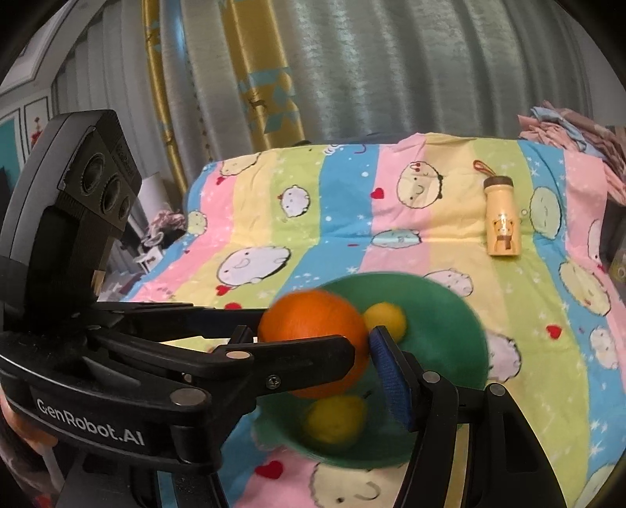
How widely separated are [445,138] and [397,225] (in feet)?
0.685

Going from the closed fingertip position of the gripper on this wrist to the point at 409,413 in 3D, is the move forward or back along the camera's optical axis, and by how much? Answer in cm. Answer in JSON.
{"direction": "back", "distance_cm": 6.7}

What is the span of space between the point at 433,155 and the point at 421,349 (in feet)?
1.180

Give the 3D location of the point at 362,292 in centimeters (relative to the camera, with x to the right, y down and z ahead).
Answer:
(6.1, 3.0, 27.7)

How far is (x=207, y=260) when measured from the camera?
1.842ft

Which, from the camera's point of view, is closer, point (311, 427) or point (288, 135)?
point (311, 427)

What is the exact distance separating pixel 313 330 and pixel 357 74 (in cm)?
93.8

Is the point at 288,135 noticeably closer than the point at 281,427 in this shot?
No

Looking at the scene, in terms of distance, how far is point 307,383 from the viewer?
77 mm

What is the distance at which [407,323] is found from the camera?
0.855ft

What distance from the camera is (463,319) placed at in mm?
193

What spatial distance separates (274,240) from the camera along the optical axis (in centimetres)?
58.1

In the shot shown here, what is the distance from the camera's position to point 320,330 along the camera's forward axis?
0.349 feet

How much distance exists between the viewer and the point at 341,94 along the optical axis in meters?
0.715

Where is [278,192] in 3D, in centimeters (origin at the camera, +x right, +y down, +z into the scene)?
(-7.6, -17.8, 54.9)

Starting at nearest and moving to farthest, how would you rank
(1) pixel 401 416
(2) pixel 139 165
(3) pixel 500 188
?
(1) pixel 401 416, (3) pixel 500 188, (2) pixel 139 165

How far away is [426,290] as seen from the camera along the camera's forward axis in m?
0.237

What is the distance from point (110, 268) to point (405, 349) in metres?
2.614

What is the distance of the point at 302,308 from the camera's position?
11.3 cm

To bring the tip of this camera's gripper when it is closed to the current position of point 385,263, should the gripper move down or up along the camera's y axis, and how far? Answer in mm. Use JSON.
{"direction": "up", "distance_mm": 43}

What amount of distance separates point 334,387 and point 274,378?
61 millimetres

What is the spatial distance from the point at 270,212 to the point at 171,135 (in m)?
0.873

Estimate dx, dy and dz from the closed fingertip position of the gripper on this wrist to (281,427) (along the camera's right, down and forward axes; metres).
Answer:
(-0.023, 0.081, 0.019)

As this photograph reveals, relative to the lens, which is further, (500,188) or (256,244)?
(256,244)

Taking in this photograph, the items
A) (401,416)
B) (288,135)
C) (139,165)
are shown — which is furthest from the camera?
(139,165)

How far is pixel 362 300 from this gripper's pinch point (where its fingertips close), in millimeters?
162

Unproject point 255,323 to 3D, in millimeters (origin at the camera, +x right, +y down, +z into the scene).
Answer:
(-36, 36, 150)
